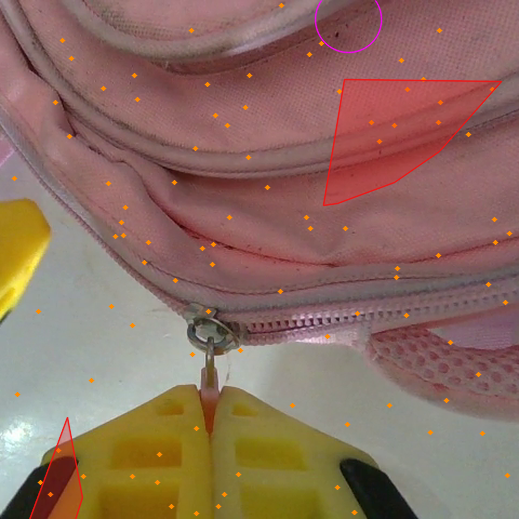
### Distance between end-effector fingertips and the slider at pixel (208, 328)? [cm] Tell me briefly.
3.3 centimetres away.

